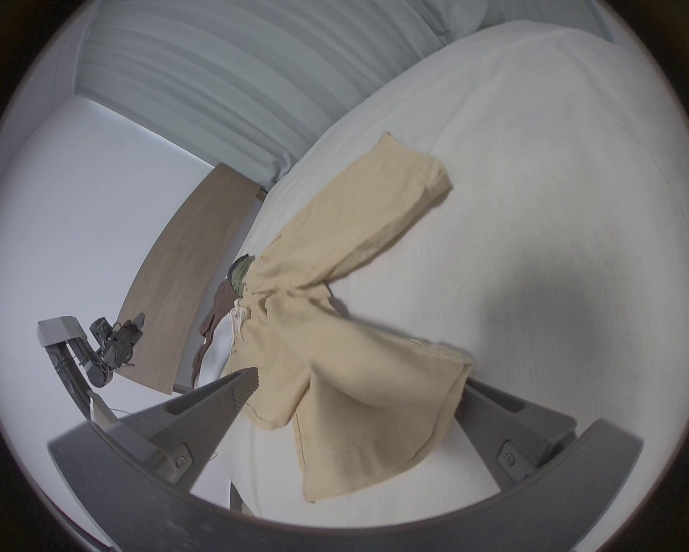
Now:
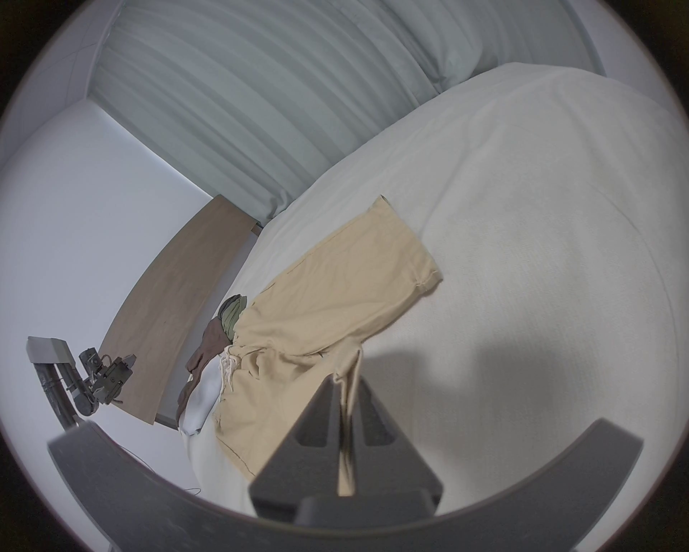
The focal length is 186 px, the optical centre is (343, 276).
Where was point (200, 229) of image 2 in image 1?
[205, 199]
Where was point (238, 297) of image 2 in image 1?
[246, 256]
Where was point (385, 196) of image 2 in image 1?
[391, 132]
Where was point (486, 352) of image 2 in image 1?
[506, 244]
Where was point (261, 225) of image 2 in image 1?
[265, 190]
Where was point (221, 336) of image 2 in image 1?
[231, 295]
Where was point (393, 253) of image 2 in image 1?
[400, 174]
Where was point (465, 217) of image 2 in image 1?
[473, 135]
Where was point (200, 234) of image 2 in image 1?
[205, 204]
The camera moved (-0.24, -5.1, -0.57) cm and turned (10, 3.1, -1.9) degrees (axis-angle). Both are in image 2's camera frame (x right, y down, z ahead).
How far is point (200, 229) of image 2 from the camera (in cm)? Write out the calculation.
In image 1: (205, 199)
Lens distortion: too large to triangulate
Depth by eye ~ 104.0 cm
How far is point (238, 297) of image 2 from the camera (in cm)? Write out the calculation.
In image 1: (246, 256)
Lens distortion: too large to triangulate
Depth by eye ~ 62.1 cm
